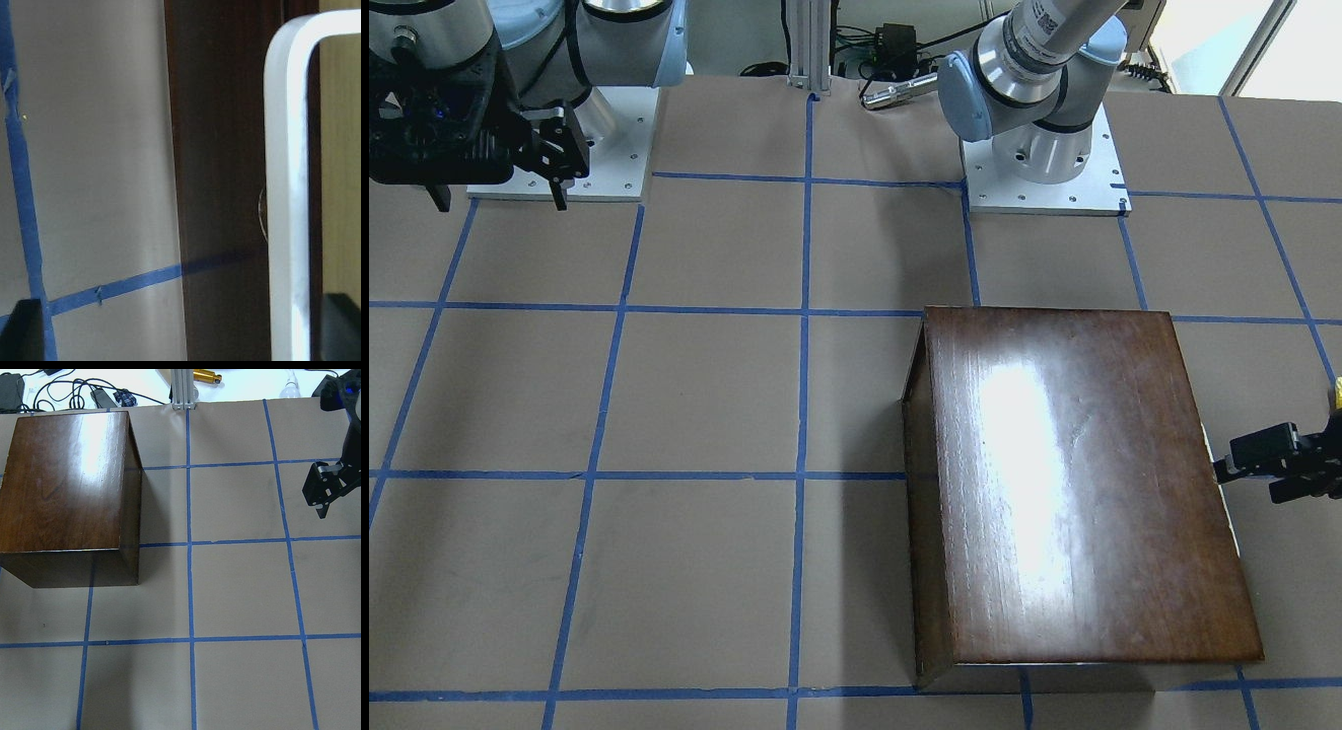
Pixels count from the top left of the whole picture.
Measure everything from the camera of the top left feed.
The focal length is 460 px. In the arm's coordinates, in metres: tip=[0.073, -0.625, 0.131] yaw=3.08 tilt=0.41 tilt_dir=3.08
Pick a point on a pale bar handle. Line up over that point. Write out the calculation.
Pale bar handle: at (289, 200)
Spot straight below the gripper: (77, 213)
Offset right in the picture ≈ 0.030 m
Offset up in the picture ≈ 0.039 m
Picture right, in the arm's axes = (cos(yaw), sin(yaw)) = (cos(3.08), sin(3.08)) = (-0.998, 0.062)
Picture up, in the arm's axes = (-sin(yaw), cos(yaw)) = (-0.062, -0.998)
Move = offset right · picture right + offset up · picture up = 0.030 · (-0.998, 0.062) + 0.039 · (-0.062, -0.998) = (-0.032, -0.037) m
Target = tip + move = (0.073, -0.625) + (-0.032, -0.037) = (0.041, -0.662) m
Distance to move = √((-0.032)² + (-0.037)²) = 0.049 m
Already lined up (within 0.02 m)? 0.049 ≥ 0.02, so no
